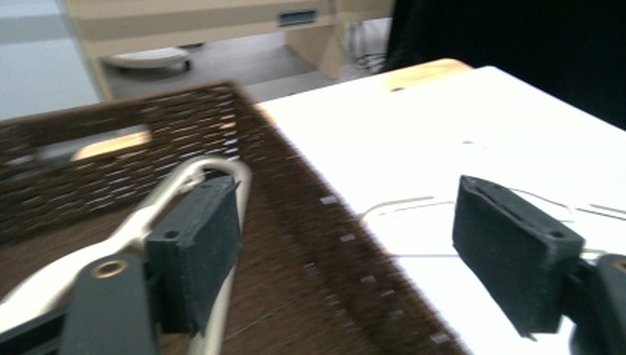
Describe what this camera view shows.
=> Two dark gripper fingers reach over a brown basket and a bright white tabletop. A pale, curved object is in the basket, and thin wire-like lines can be seen on the table. Pale furniture and a grey floor are in the background.
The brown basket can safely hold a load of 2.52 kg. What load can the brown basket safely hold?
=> 2.52 kg
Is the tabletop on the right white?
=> Yes, the tabletop on the right is mostly white.
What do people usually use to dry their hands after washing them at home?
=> A towel
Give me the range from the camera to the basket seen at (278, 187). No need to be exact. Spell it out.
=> thirty centimetres
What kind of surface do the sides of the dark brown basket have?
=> They have a woven-looking texture with rows of small holes.
